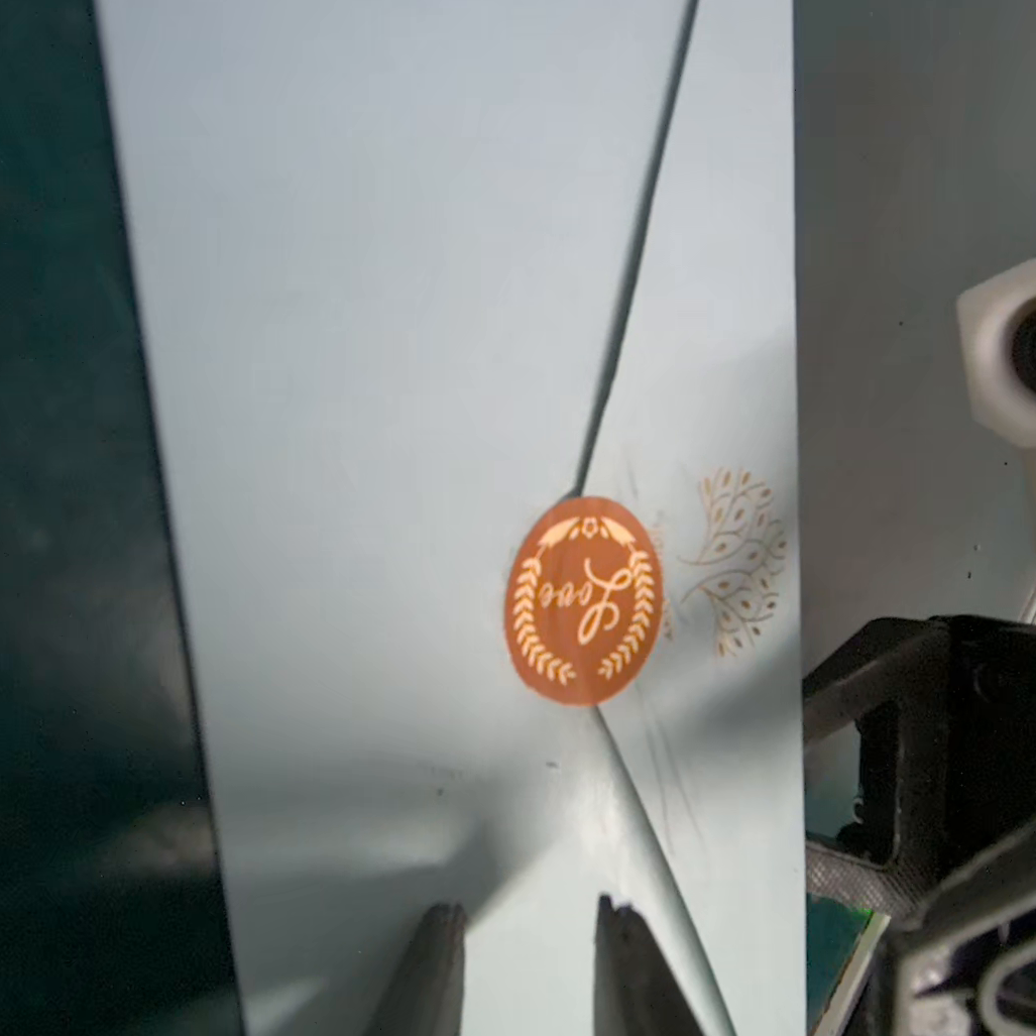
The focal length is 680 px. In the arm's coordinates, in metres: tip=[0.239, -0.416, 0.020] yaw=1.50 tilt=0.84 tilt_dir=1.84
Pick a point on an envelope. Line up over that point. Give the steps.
Envelope: pixel (461, 188)
Where the gripper would land: (510, 924)
Offset right in the picture ≈ -0.006 m
Offset up in the picture ≈ 0.092 m
Picture right, in the arm's axes = (cos(yaw), sin(yaw)) = (cos(1.50), sin(1.50)) = (0.071, 0.997)
Picture up, in the arm's axes = (-sin(yaw), cos(yaw)) = (-0.997, 0.071)
Move = offset right × picture right + offset up × picture up = -0.006 × (0.071, 0.997) + 0.092 × (-0.997, 0.071) = (-0.092, 0.001) m
Target = tip + move = (0.239, -0.416) + (-0.092, 0.001) = (0.147, -0.415) m
Length of the move = √((-0.092)² + 0.001²) = 0.092 m
Lined up to begin with (within 0.02 m)? 0.092 ≥ 0.02, so no
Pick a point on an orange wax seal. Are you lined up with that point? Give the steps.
Orange wax seal: pixel (582, 591)
Where the gripper would land: (510, 924)
Offset right in the picture ≈ 0.014 m
Offset up in the picture ≈ 0.045 m
Picture right, in the arm's axes = (cos(yaw), sin(yaw)) = (cos(1.50), sin(1.50)) = (0.071, 0.997)
Picture up, in the arm's axes = (-sin(yaw), cos(yaw)) = (-0.997, 0.071)
Move = offset right × picture right + offset up × picture up = 0.014 × (0.071, 0.997) + 0.045 × (-0.997, 0.071) = (-0.044, 0.017) m
Target = tip + move = (0.239, -0.416) + (-0.044, 0.017) = (0.195, -0.399) m
Length of the move = √((-0.044)² + 0.017²) = 0.047 m
Lined up (within 0.02 m)? 0.047 ≥ 0.02, so no
